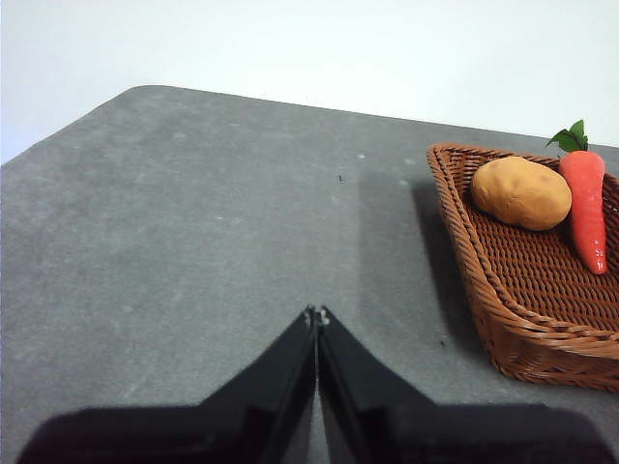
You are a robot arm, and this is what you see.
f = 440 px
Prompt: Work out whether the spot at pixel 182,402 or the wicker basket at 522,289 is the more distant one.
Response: That would be the wicker basket at 522,289.

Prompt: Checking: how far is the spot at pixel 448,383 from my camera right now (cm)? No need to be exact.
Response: About 28 cm.

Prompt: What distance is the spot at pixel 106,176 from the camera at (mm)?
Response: Somewhere near 447 mm.

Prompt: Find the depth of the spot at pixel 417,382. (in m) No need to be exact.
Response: Around 0.27 m.

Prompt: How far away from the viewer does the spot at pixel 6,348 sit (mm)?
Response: Depth: 255 mm.

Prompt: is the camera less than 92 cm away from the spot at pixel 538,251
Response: yes

